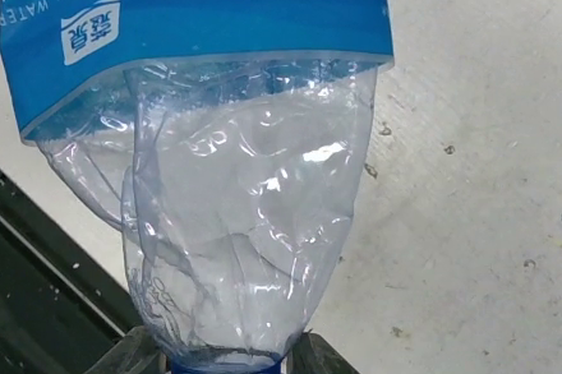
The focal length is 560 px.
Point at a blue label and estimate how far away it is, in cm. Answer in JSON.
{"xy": [95, 17], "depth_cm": 11.1}
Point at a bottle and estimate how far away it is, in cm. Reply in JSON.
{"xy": [197, 125], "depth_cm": 11.5}
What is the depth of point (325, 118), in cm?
12.0
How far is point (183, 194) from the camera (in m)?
0.116
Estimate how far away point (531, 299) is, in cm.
31.0
